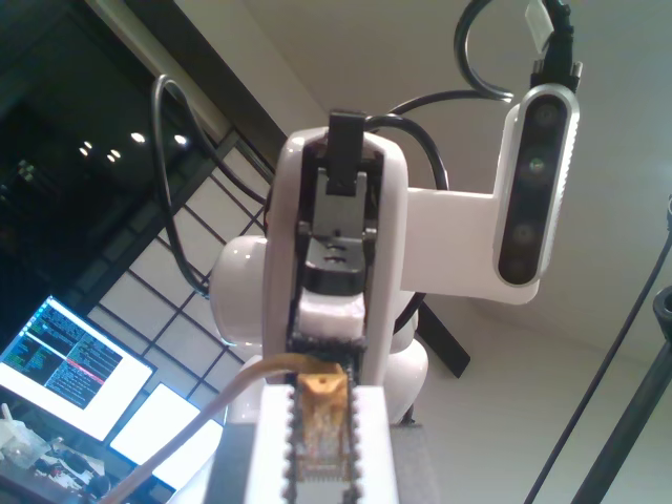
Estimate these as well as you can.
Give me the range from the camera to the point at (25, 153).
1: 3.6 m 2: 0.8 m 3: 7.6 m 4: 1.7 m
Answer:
1
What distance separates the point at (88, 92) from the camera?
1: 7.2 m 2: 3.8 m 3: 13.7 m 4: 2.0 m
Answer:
2
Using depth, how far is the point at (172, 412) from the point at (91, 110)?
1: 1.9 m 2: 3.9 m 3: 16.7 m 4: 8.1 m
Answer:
1
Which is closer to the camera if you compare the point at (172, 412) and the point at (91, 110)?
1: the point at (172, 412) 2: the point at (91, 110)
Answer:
1
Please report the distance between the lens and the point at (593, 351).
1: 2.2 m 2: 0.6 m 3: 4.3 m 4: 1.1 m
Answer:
3
